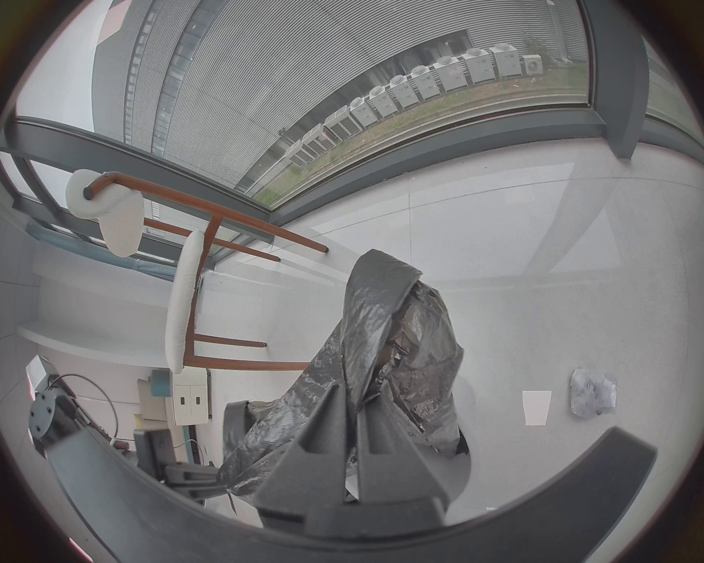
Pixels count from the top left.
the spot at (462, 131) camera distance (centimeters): 36
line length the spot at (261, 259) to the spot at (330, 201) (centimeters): 58
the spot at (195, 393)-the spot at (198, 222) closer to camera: spot at (198, 222)
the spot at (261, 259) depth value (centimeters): 104
